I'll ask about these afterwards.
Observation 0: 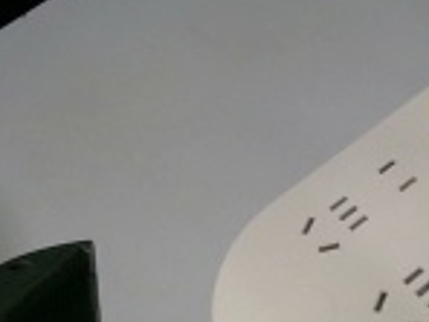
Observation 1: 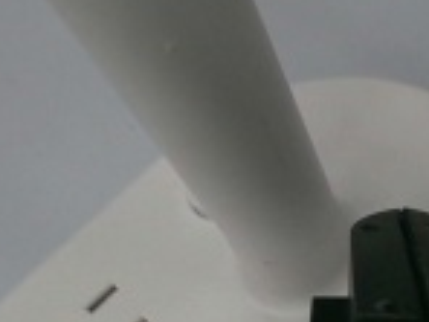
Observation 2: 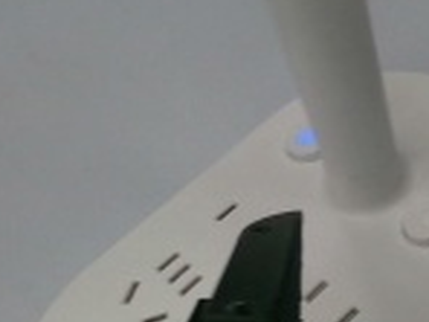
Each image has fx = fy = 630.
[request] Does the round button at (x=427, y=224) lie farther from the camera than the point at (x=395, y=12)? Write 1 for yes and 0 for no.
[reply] 0
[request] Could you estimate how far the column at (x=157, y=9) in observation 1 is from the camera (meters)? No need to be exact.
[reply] 0.08
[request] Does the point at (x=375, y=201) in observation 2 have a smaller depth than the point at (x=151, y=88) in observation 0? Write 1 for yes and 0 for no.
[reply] 1
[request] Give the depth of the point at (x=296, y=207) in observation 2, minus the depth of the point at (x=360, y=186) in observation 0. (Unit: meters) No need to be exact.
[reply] -0.04
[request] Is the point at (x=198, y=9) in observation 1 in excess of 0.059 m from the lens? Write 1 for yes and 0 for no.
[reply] 1
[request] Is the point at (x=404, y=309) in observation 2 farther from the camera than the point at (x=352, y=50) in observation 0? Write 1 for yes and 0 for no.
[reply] 0
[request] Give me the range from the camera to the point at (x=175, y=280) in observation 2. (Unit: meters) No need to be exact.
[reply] 0.20
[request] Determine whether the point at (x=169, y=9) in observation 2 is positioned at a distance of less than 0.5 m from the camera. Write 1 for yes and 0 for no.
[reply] 1
